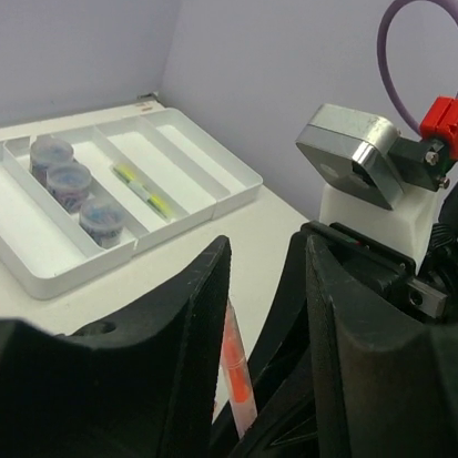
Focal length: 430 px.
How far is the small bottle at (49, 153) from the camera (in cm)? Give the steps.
True size ≈ 6.9 cm
Opposite edges: (31, 172), (64, 140)
Size in the image = √((64 - 31)² + (172 - 140)²) = 46 px
Depth = focal length × true size / size in the image = 430 × 6.9 / 46 = 64.5 cm
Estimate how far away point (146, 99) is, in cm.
101.3
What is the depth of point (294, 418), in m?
0.179
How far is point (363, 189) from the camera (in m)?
0.188
